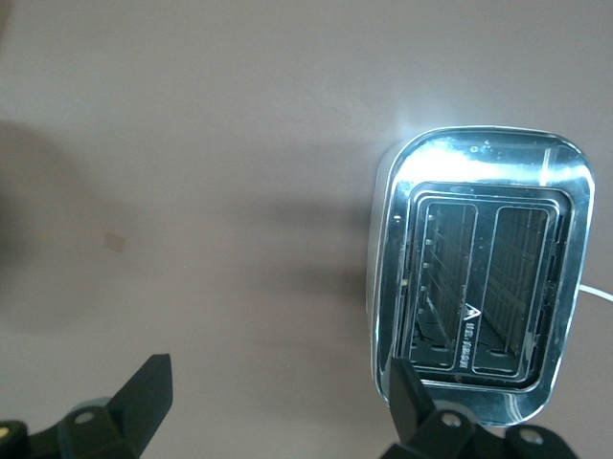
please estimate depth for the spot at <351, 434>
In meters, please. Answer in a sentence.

Its depth is about 0.537 m.

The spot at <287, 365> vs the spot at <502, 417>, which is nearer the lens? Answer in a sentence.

Pretty sure it's the spot at <502, 417>.

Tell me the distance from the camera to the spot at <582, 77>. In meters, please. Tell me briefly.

Roughly 0.416 m.

